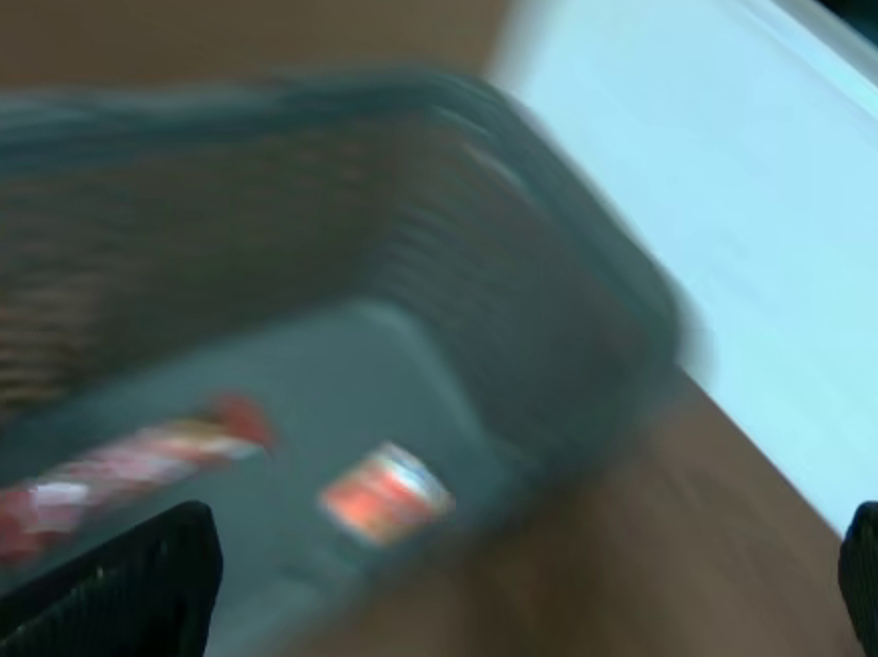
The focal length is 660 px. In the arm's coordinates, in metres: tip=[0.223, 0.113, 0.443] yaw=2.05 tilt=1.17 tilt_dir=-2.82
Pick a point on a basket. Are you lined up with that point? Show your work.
Basket: at (322, 246)
Where the gripper would land, going straight down: below the picture
Offset right in the picture ~ -0.050 m
Offset up in the picture ~ 0.321 m
Picture right, in the arm's axes = (cos(yaw), sin(yaw)) = (cos(2.05), sin(2.05)) = (-0.461, 0.887)
Picture up, in the arm's axes = (-sin(yaw), cos(yaw)) = (-0.887, -0.461)
Move = offset right * picture right + offset up * picture up = -0.050 * (-0.461, 0.887) + 0.321 * (-0.887, -0.461) = (-0.262, -0.192) m
Target = tip + move = (0.223, 0.113) + (-0.262, -0.192) = (-0.039, -0.079) m
Distance to move = sqrt((-0.262)**2 + (-0.192)**2) = 0.325 m
Lined up (within 0.02 m)? 0.325 >= 0.02, so no
